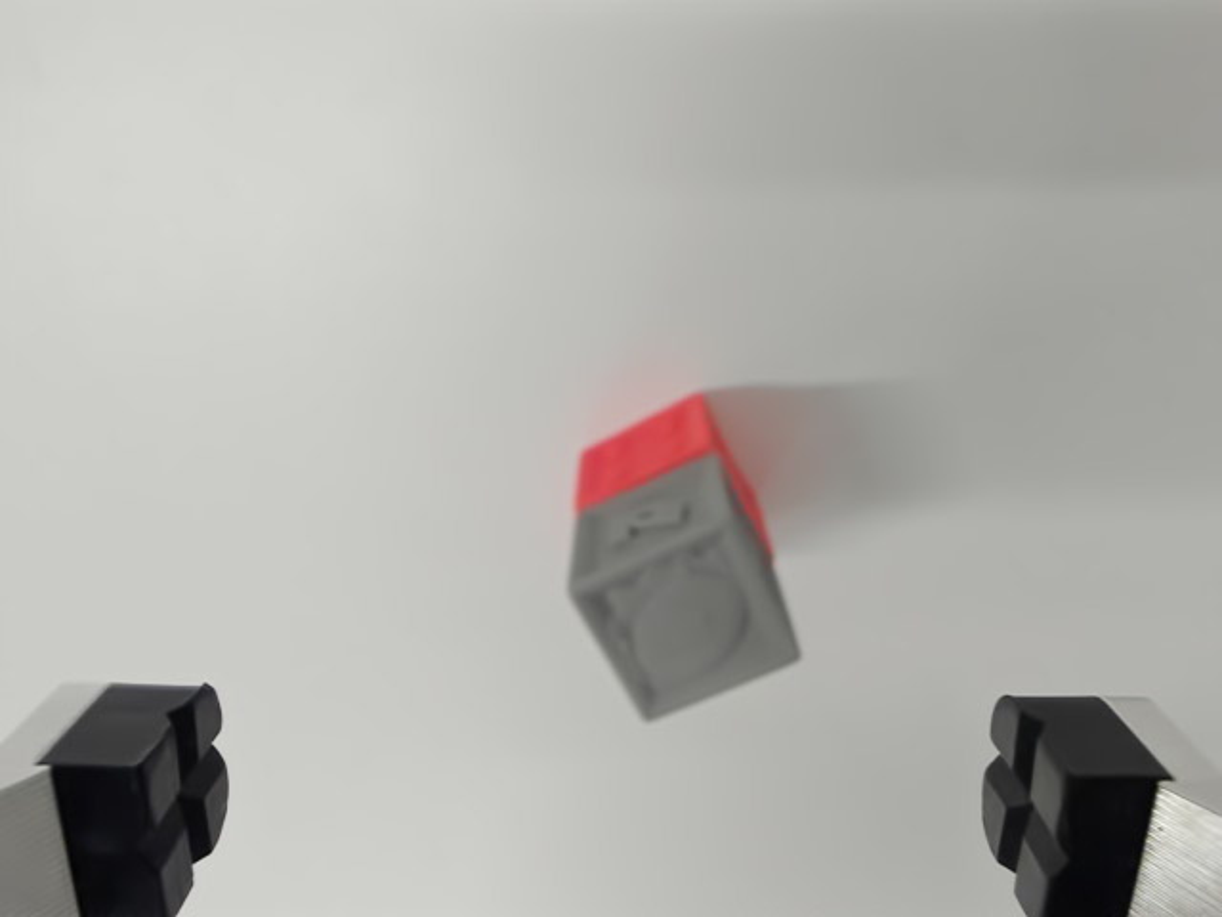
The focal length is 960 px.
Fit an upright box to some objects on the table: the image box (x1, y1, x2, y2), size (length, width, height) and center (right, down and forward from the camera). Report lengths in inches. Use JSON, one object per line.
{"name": "gray and red block", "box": [569, 395, 800, 718], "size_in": [2.4, 2.3, 4.1], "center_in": [0.9, 1.0, 13.3]}

